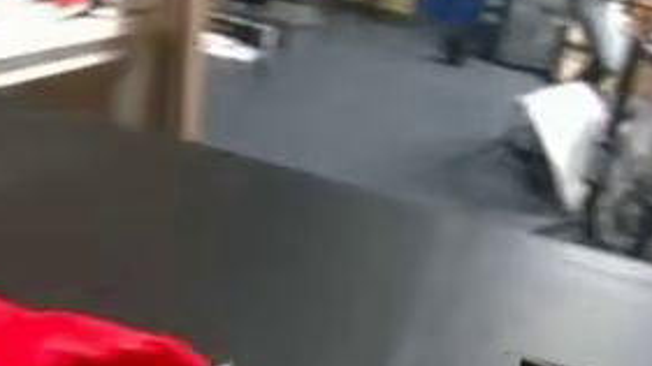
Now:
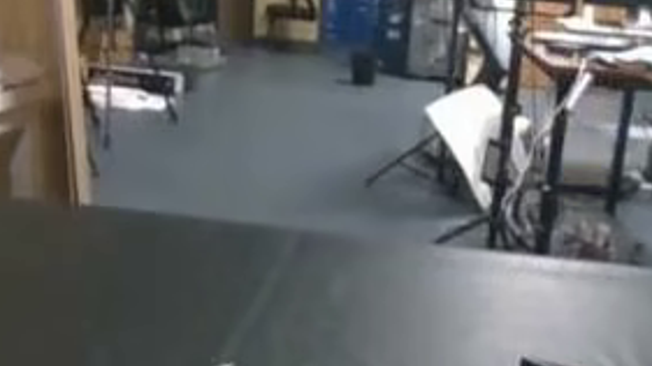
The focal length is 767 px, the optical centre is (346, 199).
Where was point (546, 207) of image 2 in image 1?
[648, 220]
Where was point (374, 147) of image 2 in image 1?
[460, 130]
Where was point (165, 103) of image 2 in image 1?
[255, 55]
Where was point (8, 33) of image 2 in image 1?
out of view
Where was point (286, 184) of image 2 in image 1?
[367, 155]
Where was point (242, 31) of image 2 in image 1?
out of view
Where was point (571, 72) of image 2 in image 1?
out of view
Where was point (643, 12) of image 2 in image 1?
out of view
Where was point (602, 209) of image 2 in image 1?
out of view
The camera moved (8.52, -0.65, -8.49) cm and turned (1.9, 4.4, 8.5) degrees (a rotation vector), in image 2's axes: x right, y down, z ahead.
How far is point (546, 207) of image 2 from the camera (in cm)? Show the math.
Same point in image 1: (648, 220)
Lens distortion: small
Without the rotation = (648, 220) rotated by (-1.9, -4.4, -8.5) degrees = (584, 205)
Shift in x = 584 - 546 = 38 px
Pixels from centre = 584 - 346 = 238 px
Depth = (focal length · move right - pixels from centre · move ahead) / shift = (767 · 8.52 - 238 · (-8.49)) / 38 = (6534.84 - (-2020.62)) / 38 = 8555.46 / 38 = 225.1 cm
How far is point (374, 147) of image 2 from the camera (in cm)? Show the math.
Same point in image 1: (460, 130)
Lens distortion: small
Without the rotation = (460, 130) rotated by (-1.9, -4.4, -8.5) degrees = (391, 144)
Shift in x = 391 - 374 = 17 px
Pixels from centre = 391 - 346 = 45 px
Depth = (focal length · move right - pixels from centre · move ahead) / shift = (767 · 8.52 - 45 · (-8.49)) / 17 = (6534.84 - (-382.05)) / 17 = 6916.89 / 17 = 406.9 cm
